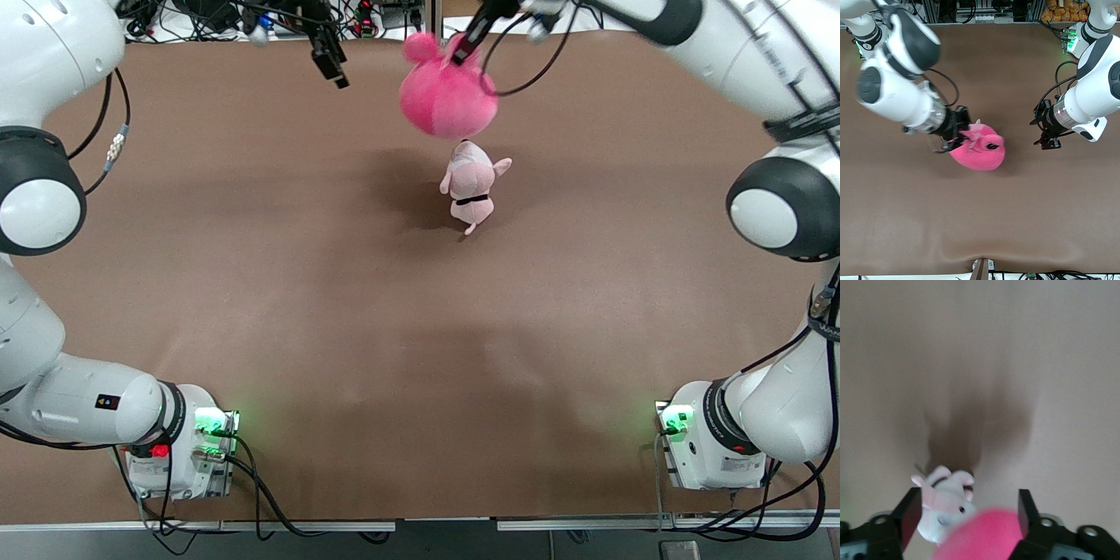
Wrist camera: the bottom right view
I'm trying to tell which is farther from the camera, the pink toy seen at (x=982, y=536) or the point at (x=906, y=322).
The point at (x=906, y=322) is the farther one.
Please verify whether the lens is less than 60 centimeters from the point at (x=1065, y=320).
Yes
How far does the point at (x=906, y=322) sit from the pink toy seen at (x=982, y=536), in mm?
roughly 360 millimeters
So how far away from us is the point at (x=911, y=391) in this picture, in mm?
About 446 millimeters from the camera.
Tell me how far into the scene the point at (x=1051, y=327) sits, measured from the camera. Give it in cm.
36.1 centimeters.
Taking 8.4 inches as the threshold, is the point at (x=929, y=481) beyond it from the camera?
Yes
